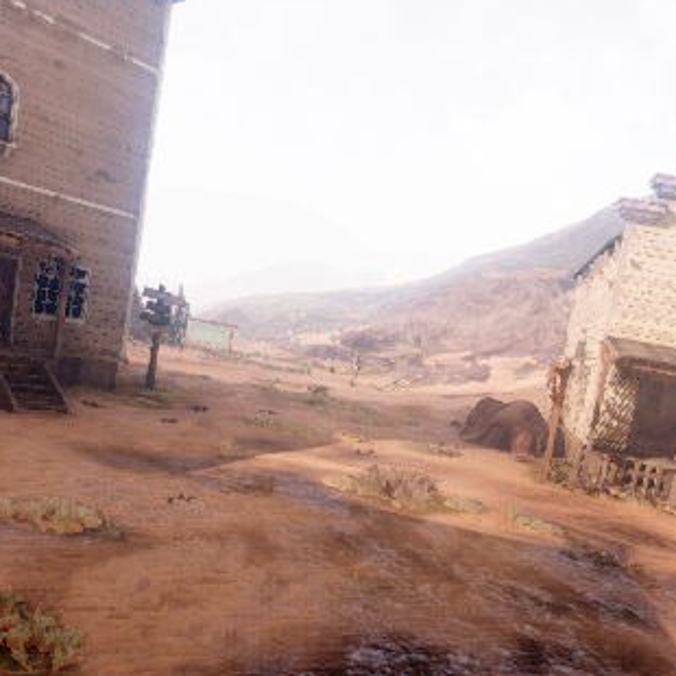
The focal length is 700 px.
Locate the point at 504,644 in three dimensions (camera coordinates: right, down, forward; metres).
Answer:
(1.77, 3.26, 6.89)

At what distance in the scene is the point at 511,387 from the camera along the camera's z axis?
4085 cm

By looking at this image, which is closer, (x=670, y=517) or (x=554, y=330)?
(x=670, y=517)

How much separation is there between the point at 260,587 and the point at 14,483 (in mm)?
4551

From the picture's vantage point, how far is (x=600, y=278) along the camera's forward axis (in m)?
23.1

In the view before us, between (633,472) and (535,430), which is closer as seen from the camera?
(633,472)

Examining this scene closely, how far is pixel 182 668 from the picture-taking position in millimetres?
5676

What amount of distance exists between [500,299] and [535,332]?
7.47 meters

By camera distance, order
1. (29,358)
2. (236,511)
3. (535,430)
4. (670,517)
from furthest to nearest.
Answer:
(535,430) → (29,358) → (670,517) → (236,511)

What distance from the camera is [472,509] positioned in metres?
12.9

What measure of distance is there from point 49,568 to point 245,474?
593 centimetres

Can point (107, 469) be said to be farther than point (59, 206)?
No

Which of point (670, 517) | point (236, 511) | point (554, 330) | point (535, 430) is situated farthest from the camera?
point (554, 330)

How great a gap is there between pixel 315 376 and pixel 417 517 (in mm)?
31869

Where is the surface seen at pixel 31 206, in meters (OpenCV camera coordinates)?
(-7.47, -3.11, 19.21)

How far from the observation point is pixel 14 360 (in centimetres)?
1726

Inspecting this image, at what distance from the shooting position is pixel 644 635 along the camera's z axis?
7651mm

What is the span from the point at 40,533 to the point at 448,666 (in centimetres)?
491

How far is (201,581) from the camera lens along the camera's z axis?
24.9ft

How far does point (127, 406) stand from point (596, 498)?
485 inches

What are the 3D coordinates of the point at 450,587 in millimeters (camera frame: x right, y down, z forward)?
(1440, 3198, 8451)

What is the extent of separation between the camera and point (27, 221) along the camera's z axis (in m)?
18.7

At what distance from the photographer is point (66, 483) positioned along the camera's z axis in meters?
10.6
